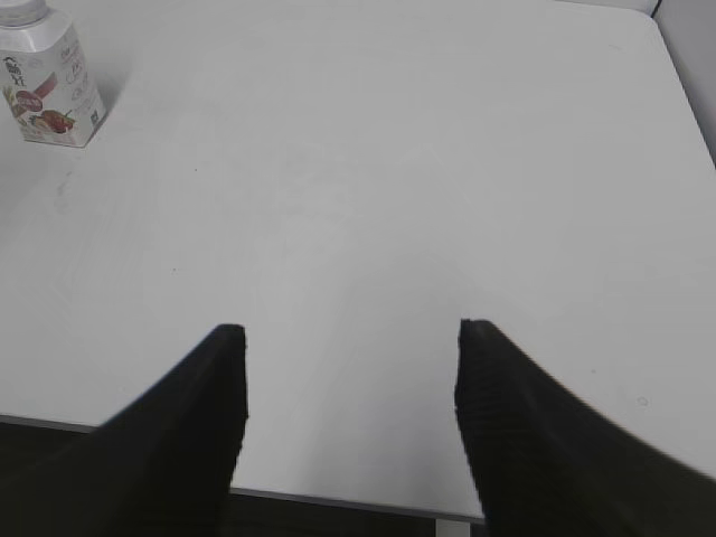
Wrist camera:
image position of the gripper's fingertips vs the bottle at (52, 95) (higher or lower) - lower
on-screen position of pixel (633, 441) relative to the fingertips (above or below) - below
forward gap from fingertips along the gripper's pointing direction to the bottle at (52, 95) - 30.4 cm
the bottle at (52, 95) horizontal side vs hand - left
